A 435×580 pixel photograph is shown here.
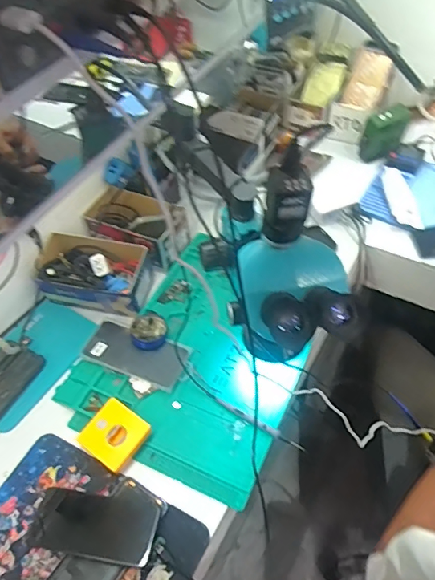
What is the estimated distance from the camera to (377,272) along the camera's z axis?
3.086 ft

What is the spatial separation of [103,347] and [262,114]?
27.00 inches

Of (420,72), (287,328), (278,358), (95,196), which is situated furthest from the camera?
(420,72)

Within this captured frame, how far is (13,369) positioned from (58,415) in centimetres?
10.7

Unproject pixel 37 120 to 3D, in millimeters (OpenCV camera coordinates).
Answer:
(-388, -365, 1017)

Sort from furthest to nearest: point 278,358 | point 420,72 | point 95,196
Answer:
point 420,72
point 95,196
point 278,358

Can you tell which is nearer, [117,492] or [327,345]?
[117,492]

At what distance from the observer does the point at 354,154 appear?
108.0cm

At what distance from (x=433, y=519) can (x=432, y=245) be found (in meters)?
0.50

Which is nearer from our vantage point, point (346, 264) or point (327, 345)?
point (346, 264)

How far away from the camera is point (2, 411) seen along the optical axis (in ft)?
2.41

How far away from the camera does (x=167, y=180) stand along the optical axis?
3.142 ft

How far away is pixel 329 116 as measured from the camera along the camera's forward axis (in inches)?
42.65

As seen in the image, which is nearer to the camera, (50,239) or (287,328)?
(287,328)

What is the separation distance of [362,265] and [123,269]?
1.508 feet

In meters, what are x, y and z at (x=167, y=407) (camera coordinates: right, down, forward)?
(-0.078, 0.183, 0.732)

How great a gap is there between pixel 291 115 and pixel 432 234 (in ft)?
1.39

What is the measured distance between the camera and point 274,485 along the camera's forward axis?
1.38m

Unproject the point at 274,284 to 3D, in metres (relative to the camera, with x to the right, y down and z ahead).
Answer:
(0.066, -0.007, 0.551)

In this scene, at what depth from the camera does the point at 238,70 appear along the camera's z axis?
2.515 ft

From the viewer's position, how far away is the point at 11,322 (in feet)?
2.73

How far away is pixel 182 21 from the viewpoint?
122.3 cm

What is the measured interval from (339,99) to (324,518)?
1064mm
